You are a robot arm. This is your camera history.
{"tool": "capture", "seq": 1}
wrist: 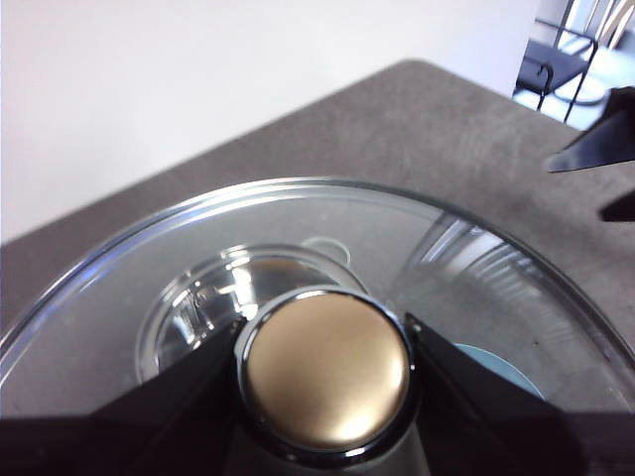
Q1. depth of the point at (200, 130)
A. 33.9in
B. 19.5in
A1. A

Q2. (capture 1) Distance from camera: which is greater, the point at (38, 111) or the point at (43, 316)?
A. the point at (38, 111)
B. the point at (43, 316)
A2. A

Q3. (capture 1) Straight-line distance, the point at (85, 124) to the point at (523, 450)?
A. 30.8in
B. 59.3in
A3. A

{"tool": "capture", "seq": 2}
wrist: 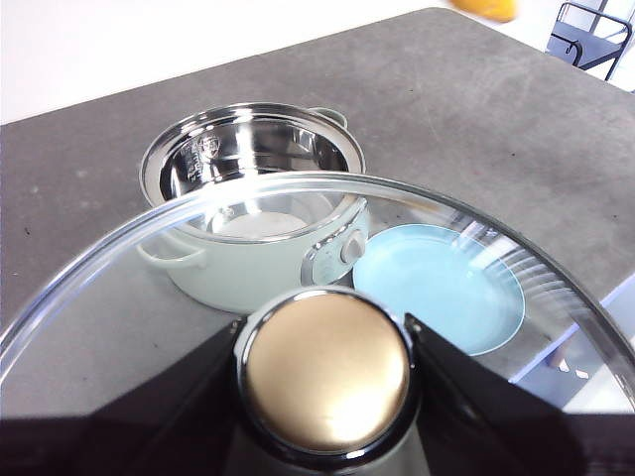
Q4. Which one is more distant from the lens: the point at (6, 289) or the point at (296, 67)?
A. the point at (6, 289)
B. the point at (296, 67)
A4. B

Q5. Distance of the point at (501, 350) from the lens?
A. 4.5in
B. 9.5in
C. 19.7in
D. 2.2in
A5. C

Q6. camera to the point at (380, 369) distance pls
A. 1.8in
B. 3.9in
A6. B

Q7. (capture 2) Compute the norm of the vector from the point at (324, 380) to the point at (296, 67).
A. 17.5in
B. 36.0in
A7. B

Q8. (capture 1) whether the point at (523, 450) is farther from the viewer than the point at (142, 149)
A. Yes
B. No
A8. B

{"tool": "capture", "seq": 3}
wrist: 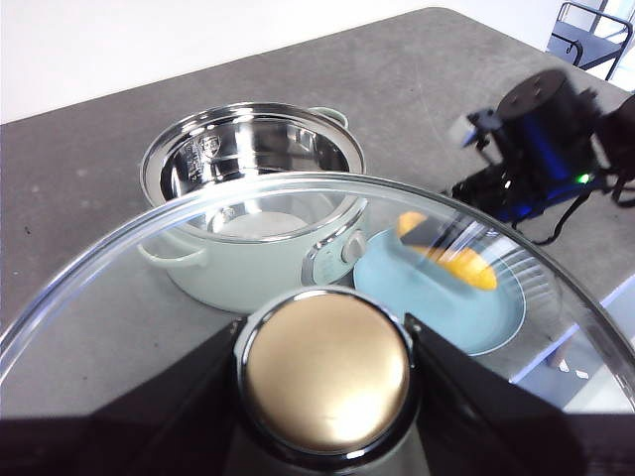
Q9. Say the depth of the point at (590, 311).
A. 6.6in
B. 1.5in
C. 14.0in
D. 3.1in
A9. A

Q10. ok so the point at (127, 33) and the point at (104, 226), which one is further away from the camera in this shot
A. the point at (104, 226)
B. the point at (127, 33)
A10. B

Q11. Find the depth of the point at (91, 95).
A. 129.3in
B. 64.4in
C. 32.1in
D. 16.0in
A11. C

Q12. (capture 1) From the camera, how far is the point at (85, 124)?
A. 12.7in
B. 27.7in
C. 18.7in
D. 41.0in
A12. B

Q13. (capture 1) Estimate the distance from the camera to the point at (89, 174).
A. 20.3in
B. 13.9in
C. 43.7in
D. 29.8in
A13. D

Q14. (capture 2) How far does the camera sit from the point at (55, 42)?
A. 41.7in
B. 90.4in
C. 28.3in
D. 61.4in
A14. C

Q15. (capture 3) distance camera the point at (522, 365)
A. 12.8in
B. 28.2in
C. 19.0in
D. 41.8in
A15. C

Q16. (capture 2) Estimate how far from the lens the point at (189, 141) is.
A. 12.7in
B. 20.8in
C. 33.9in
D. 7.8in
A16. B

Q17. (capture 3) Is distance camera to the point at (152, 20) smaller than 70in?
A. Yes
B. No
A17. A

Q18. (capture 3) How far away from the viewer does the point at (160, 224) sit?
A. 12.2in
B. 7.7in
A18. B

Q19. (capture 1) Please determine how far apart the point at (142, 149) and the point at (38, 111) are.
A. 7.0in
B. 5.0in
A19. A

